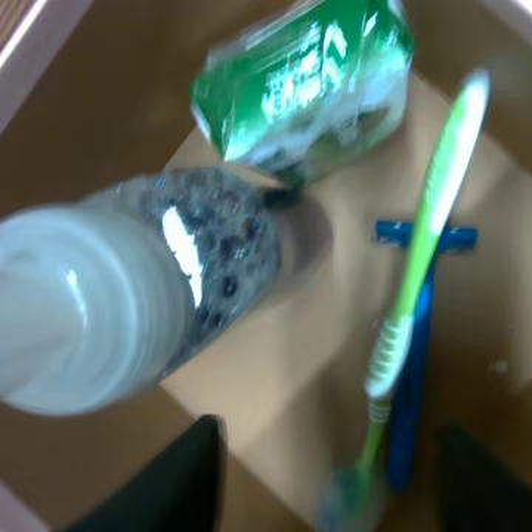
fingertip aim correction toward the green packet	1 centimetre left and 6 centimetres up.
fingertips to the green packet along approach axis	5 centimetres.
